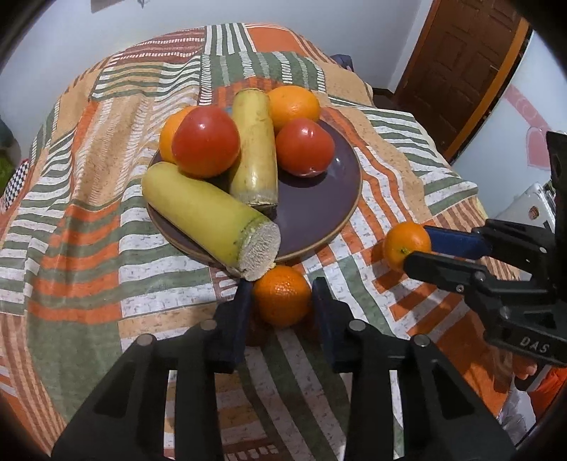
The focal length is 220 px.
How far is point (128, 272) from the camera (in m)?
0.123
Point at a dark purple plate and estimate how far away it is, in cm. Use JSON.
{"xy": [312, 202], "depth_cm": 17.2}
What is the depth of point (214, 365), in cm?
6.4
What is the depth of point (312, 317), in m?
0.128
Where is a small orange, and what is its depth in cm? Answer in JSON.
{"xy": [282, 295], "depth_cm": 11.2}
